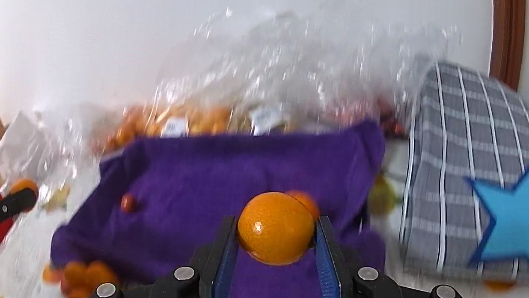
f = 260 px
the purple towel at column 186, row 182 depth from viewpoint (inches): 13
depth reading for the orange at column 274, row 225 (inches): 4
